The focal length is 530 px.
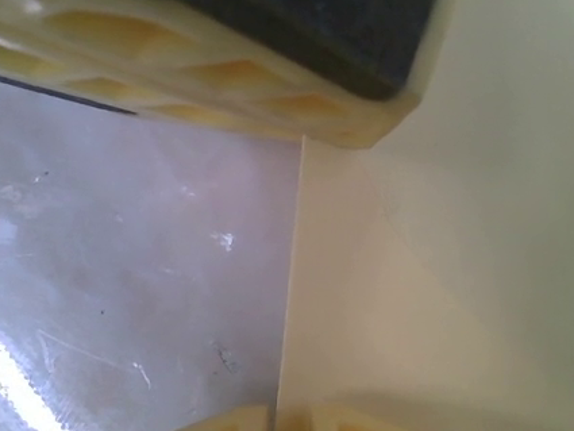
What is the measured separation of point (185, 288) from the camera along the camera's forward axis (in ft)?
0.341

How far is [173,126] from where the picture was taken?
0.108 m

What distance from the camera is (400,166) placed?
0.111 metres

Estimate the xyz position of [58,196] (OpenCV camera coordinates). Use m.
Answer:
(-0.045, -0.004, 0.105)

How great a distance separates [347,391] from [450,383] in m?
0.021

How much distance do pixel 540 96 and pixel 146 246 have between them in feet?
0.281

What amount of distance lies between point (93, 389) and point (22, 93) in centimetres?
6.0

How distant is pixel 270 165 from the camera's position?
10.8 centimetres

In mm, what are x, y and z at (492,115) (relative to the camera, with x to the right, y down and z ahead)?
(43, -21, 110)

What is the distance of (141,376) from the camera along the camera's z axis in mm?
101

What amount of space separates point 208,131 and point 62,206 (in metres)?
0.032

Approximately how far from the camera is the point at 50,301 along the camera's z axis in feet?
0.335

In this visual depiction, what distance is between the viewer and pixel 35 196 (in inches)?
4.11

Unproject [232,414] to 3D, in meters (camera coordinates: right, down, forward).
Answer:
(-0.009, 0.031, 0.083)

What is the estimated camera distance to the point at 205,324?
103mm

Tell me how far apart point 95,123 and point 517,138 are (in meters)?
0.086

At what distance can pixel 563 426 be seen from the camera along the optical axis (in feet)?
0.345

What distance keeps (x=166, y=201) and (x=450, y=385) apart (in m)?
0.068
